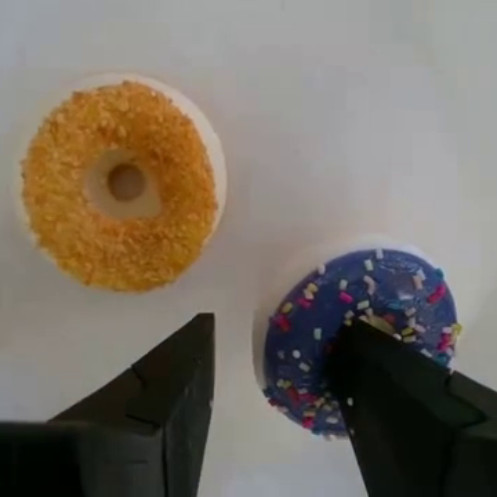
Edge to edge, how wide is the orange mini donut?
~3.9 centimeters.
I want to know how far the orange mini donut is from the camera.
~9.5 centimeters.
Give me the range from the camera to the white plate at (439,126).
~13.2 centimeters.
